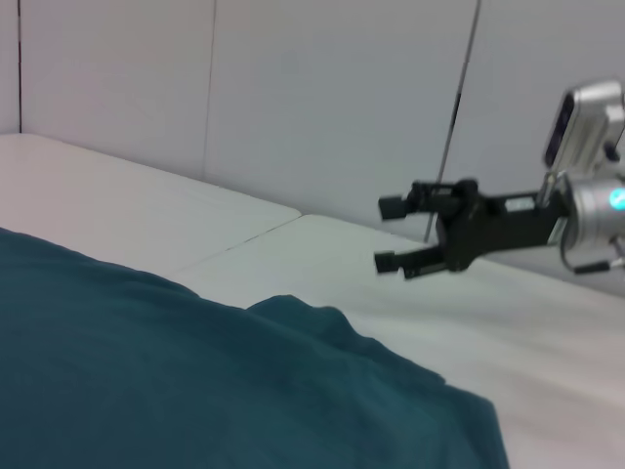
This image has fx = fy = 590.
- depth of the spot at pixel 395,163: 0.83 m
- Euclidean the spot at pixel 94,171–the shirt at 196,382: 0.60 m
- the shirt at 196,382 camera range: 0.43 m
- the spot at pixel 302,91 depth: 0.86 m
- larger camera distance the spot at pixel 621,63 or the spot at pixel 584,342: the spot at pixel 621,63
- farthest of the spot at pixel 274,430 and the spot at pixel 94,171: the spot at pixel 94,171
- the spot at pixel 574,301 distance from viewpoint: 0.70 m
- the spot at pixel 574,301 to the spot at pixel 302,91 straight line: 0.46 m
